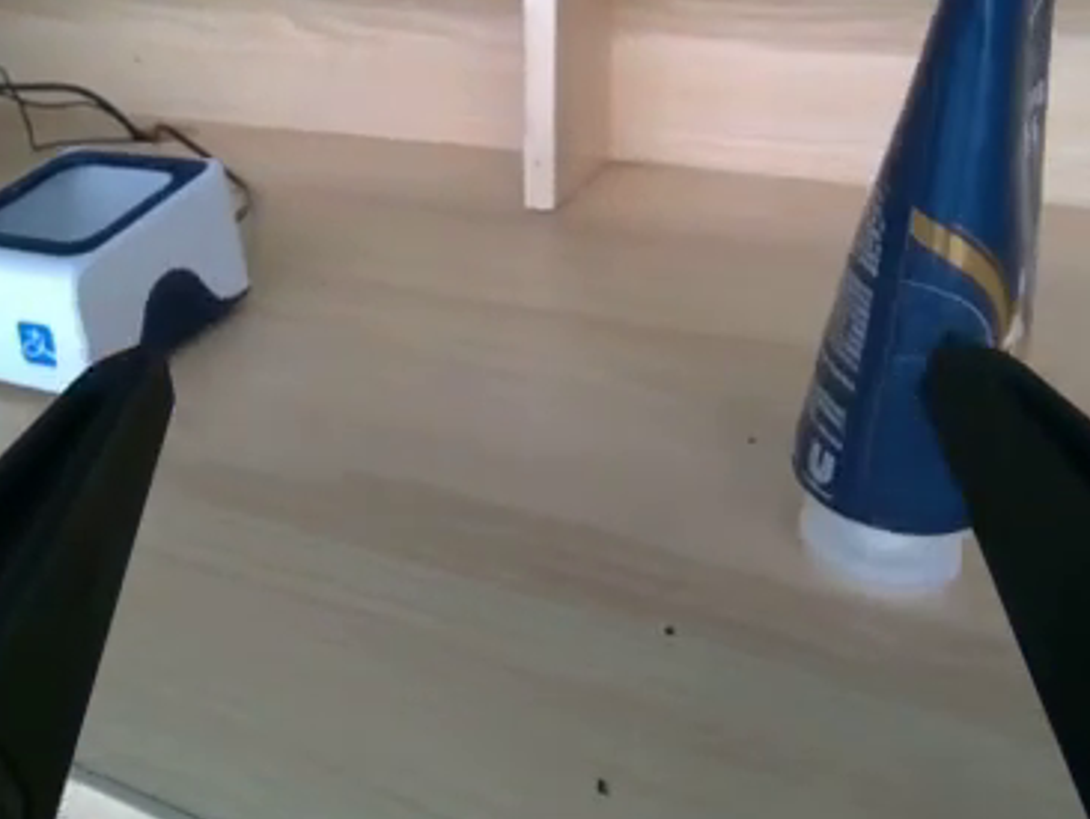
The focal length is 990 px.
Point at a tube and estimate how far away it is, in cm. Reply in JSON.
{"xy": [918, 290], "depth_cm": 22.3}
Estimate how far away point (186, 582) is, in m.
0.302
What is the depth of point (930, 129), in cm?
20.5
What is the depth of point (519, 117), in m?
0.653
